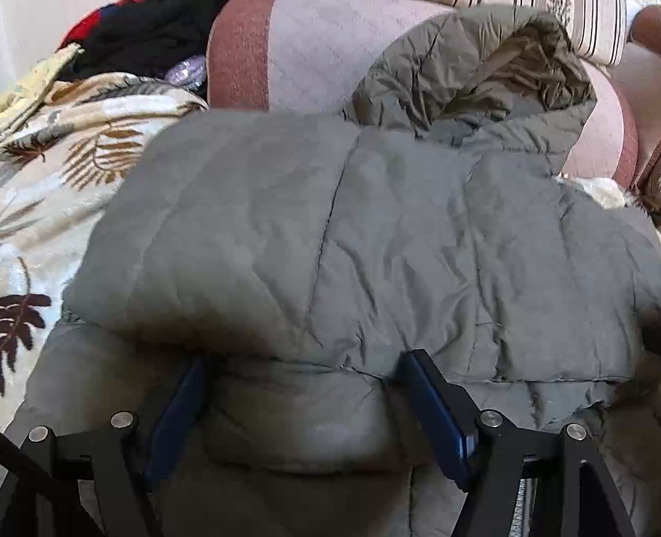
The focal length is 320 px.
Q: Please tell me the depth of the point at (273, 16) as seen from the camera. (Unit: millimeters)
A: From the viewpoint of this photo, the point at (273, 16) is 327 mm away.
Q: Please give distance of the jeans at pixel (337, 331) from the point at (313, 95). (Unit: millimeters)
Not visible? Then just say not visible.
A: not visible
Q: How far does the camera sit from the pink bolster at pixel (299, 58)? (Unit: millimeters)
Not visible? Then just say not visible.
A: The depth of the pink bolster at pixel (299, 58) is 346 mm.
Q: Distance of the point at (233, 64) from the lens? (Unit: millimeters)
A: Seen from the camera, the point at (233, 64) lies at a depth of 361 mm.
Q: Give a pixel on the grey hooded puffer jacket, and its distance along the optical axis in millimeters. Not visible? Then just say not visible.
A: (362, 243), 125 mm
